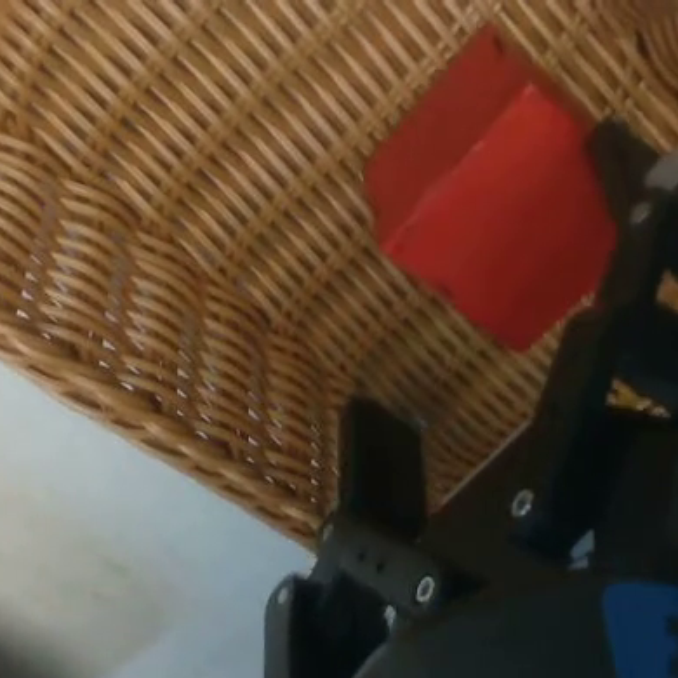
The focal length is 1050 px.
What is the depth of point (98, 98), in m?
0.28
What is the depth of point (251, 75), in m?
0.28
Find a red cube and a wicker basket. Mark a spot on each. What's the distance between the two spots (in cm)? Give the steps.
Red cube: at (494, 212), depth ≈ 24.2 cm
Wicker basket: at (120, 279), depth ≈ 28.7 cm
Difference across the image ≈ 9.6 cm
Depth difference = 28.7 - 24.2 = 4.5 cm
Straight-line distance = √(difference across the image² + depth difference²) = √(9.6² + 4.5²) = 10.6 cm
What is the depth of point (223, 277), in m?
0.31
